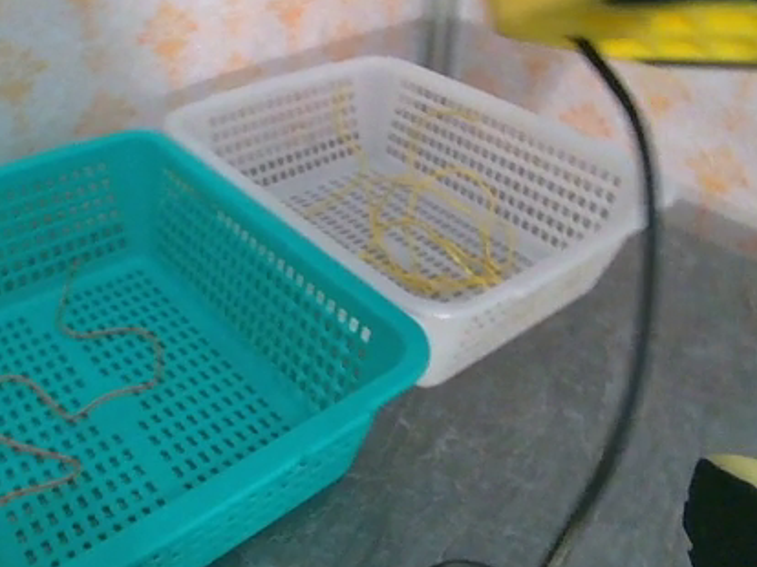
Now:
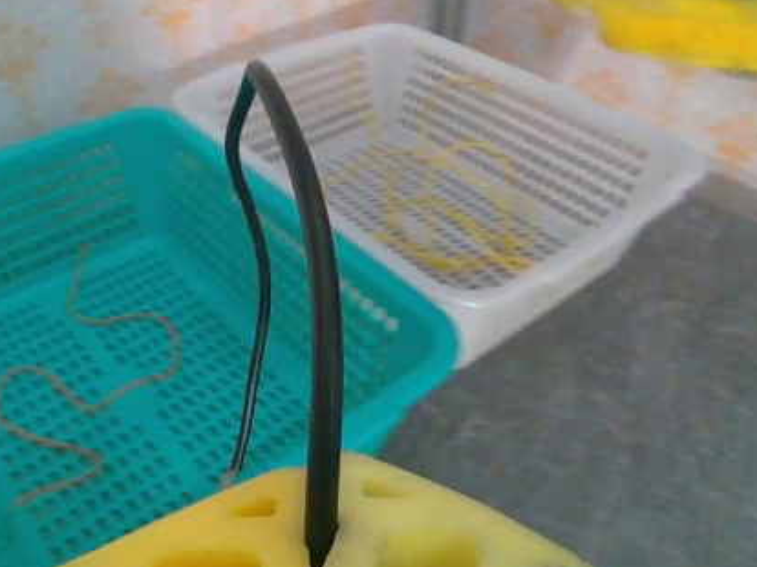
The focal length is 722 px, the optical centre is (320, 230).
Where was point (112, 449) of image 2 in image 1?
[91, 456]
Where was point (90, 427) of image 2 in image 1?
[70, 435]
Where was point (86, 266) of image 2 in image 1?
[75, 282]
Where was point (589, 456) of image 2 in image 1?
[561, 471]
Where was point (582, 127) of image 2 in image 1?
[560, 154]
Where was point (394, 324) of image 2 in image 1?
[366, 334]
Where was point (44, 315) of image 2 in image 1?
[32, 328]
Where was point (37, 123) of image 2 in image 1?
[32, 143]
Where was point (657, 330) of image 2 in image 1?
[632, 352]
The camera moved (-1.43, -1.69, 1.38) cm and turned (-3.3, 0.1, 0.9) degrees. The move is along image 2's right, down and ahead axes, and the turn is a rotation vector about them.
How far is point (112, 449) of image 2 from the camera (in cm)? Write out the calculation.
Same point in image 1: (91, 456)
Lens distortion: small
Corrected for the turn = (91, 456) rotated by (3.3, -0.1, -0.9) degrees = (97, 415)
Parallax in y = 415 - 449 = -34 px
Pixels from centre = 415 - 230 = 185 px
Depth = (focal length * move down - pixels from centre * move ahead) / parallax = (722 * (-1.69) - 185 * 1.38) / (-34) = (-1220.18 - 255.3) / (-34) = -1475.48 / (-34) = 43.4 cm
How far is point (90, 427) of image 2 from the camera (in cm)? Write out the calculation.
Same point in image 1: (70, 435)
Lens distortion: small
Corrected for the turn = (70, 435) rotated by (3.3, -0.1, -0.9) degrees = (75, 395)
Parallax in y = 395 - 427 = -32 px
Pixels from centre = 395 - 230 = 165 px
Depth = (focal length * move down - pixels from centre * move ahead) / parallax = (722 * (-1.69) - 165 * 1.38) / (-32) = (-1220.18 - 227.7) / (-32) = -1447.88 / (-32) = 45.2 cm
